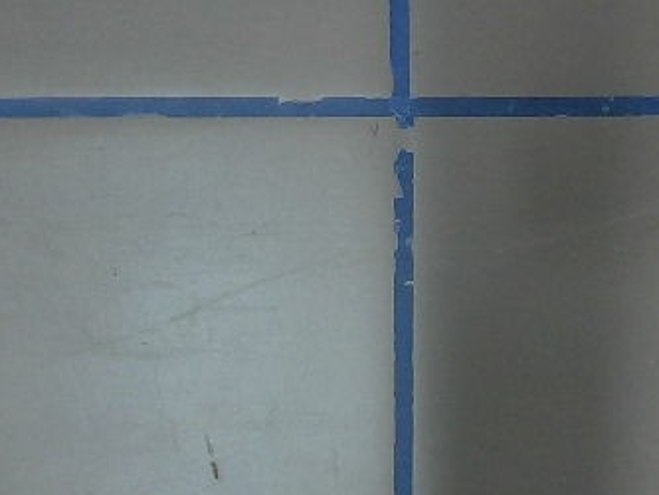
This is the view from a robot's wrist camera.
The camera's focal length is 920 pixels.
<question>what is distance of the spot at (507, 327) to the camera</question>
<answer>roughly 47.7 cm</answer>
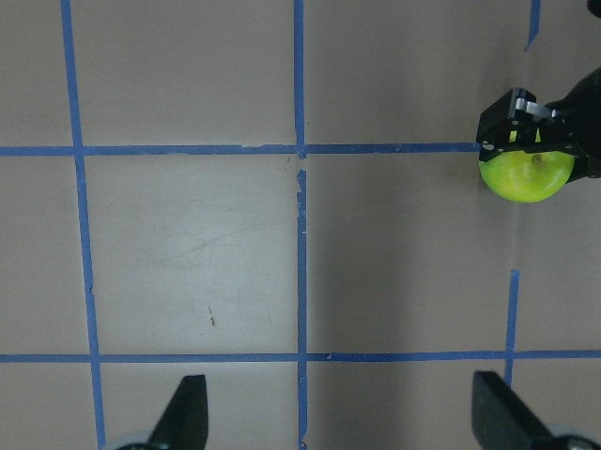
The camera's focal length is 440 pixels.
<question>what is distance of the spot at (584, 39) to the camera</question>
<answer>roughly 44.8 cm</answer>
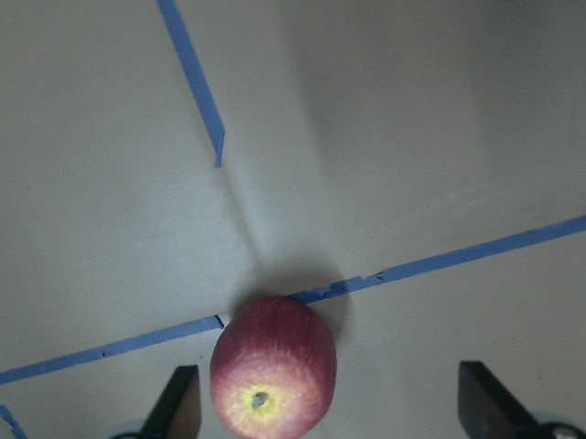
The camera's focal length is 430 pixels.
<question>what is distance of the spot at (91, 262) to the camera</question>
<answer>roughly 27.5 cm</answer>
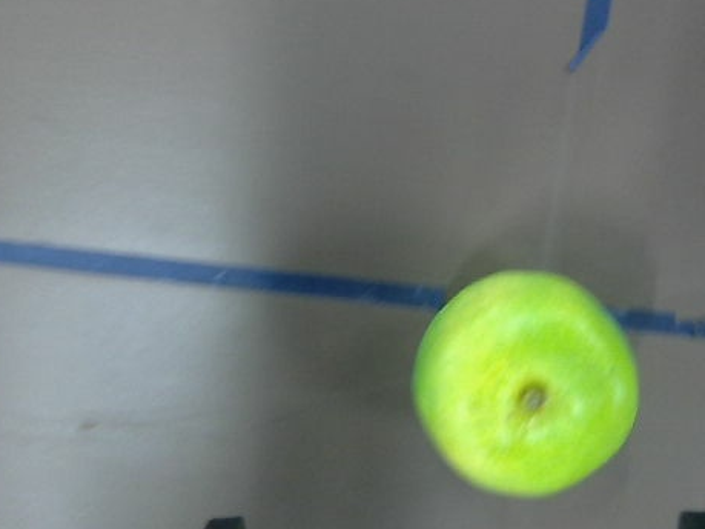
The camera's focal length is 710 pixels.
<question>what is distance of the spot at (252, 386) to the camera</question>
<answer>roughly 30.5 cm</answer>
